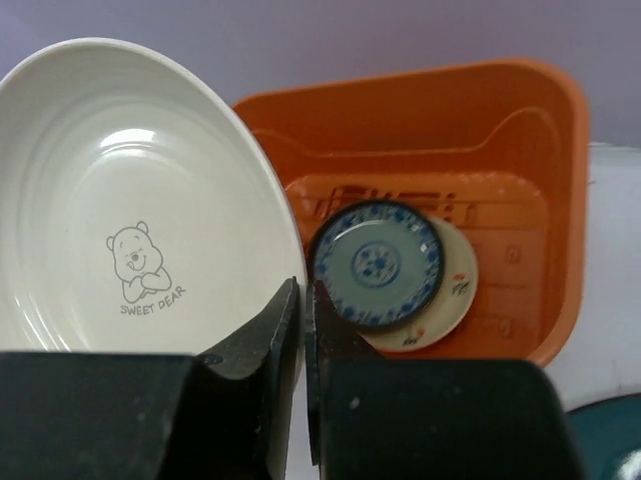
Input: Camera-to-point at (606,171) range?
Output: 413mm
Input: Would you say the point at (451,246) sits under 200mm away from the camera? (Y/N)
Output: N
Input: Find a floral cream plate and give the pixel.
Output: (460,298)
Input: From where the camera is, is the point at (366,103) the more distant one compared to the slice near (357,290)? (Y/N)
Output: I don't see any slice in this image.
